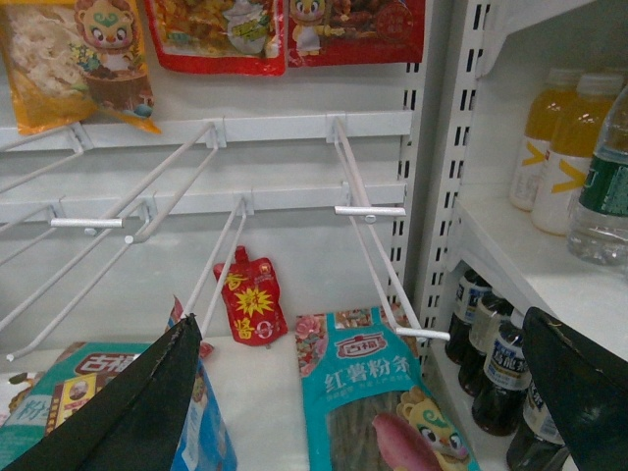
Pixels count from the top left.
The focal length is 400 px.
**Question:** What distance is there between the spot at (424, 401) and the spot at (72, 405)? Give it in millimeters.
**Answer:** About 430 mm.

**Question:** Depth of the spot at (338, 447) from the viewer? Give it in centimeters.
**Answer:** About 47.5 cm.

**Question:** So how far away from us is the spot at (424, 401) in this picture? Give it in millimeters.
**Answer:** About 511 mm.

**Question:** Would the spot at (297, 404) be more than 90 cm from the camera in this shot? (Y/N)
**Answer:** N.

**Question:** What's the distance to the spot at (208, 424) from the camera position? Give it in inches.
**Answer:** About 17.0 in.

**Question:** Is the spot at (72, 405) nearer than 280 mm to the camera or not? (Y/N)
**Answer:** N.

